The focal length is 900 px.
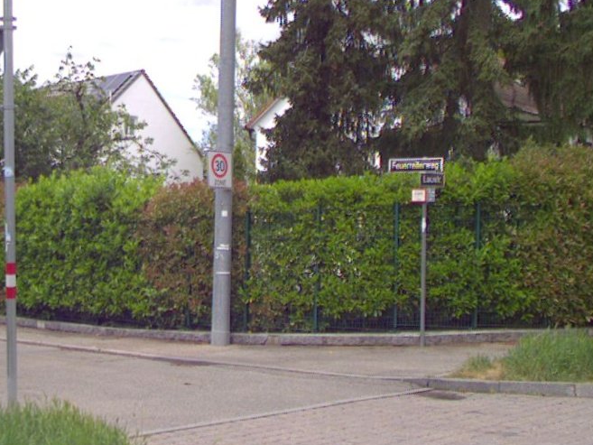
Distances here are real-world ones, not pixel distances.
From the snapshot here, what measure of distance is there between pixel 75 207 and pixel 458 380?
882cm

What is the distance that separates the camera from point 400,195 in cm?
1470

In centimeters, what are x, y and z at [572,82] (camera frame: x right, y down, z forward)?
(444, -224, 1649)

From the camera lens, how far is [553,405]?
9.85 m

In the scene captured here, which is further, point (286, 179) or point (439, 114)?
point (439, 114)

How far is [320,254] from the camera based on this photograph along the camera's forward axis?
14664 mm

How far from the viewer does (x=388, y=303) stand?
14569 millimetres

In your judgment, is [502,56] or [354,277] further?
[502,56]

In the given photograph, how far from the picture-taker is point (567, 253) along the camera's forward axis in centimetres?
1519

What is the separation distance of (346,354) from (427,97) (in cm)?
499

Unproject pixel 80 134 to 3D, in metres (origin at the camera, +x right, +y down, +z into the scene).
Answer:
(-5.54, -2.20, 22.77)

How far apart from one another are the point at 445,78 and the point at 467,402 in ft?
25.7

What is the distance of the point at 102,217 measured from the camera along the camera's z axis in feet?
55.9

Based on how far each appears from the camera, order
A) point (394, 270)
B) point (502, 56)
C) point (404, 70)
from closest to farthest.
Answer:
point (394, 270), point (502, 56), point (404, 70)

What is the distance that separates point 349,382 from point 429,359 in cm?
195

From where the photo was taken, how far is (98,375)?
11.1m

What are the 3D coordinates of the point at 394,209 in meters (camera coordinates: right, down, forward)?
(1.44, -0.19, 14.61)

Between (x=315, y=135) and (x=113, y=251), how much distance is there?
4274mm

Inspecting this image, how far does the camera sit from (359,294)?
1481 cm

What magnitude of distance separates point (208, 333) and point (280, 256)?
179cm

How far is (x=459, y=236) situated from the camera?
14710 millimetres

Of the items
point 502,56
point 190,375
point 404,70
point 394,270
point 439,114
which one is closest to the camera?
point 190,375
